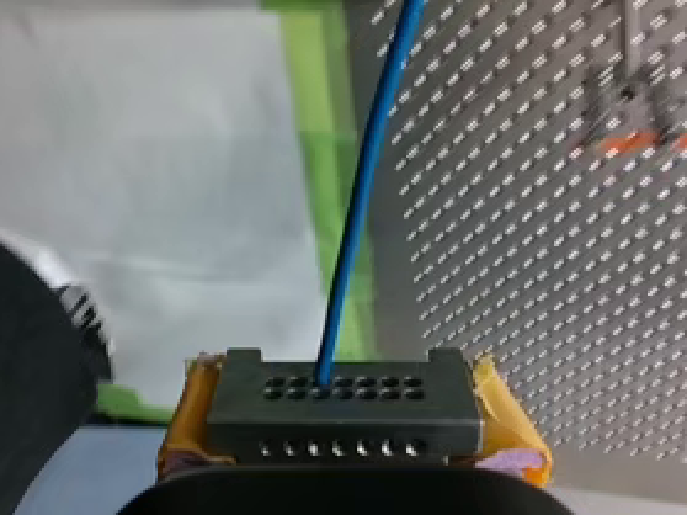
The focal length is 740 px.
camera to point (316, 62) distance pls approx. 18.2 in
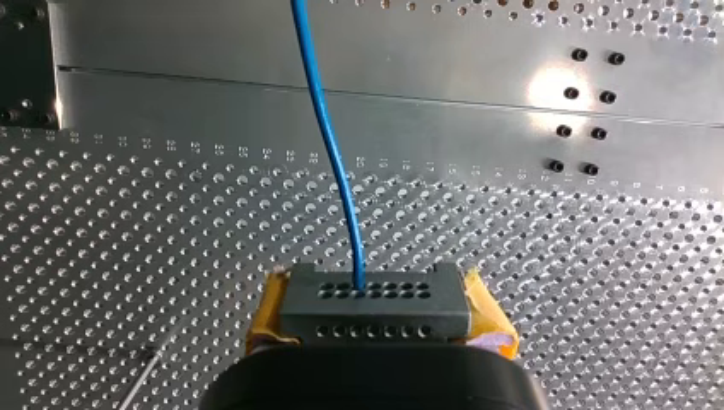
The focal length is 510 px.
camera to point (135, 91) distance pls approx. 16.5 in
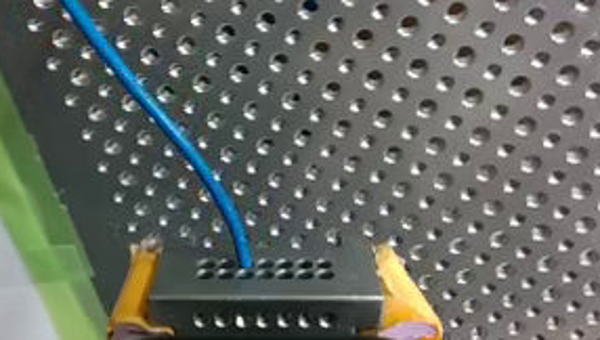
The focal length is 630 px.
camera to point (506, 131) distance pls approx. 11.9 in
